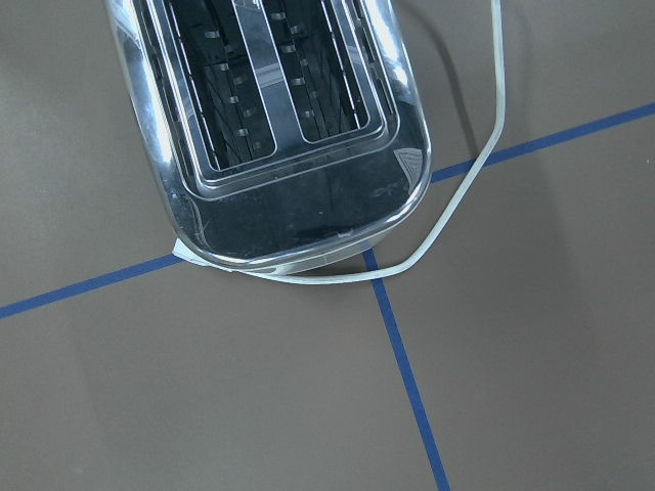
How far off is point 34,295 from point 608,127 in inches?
21.72

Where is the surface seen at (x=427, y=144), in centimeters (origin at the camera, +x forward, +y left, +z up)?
(25.6, -5.4, 5.5)

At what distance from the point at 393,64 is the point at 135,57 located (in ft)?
0.471

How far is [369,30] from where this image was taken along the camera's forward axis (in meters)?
0.264

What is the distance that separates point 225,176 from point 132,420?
0.933 ft

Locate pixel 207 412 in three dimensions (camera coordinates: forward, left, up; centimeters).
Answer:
(42.5, 10.8, -14.8)

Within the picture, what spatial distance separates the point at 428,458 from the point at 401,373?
0.077m

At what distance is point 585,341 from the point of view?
1.394 feet

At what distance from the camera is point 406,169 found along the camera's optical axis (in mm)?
254

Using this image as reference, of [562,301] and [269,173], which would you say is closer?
[269,173]

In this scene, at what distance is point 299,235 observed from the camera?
0.825ft

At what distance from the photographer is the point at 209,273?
43.5 centimetres

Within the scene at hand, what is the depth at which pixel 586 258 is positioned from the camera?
430 millimetres

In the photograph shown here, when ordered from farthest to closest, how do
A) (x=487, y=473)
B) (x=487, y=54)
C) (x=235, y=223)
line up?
(x=487, y=54) > (x=487, y=473) > (x=235, y=223)

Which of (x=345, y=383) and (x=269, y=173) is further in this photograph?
(x=345, y=383)

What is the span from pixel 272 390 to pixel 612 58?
0.440 m

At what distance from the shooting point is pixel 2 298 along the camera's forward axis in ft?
1.428

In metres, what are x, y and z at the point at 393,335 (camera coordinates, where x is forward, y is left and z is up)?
(0.428, -0.059, -0.079)

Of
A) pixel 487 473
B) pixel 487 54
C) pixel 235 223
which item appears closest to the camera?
pixel 235 223

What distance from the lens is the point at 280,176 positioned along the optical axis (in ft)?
0.832

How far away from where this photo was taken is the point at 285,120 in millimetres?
257

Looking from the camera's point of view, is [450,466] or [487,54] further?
[487,54]

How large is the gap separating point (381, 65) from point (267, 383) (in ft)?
0.946
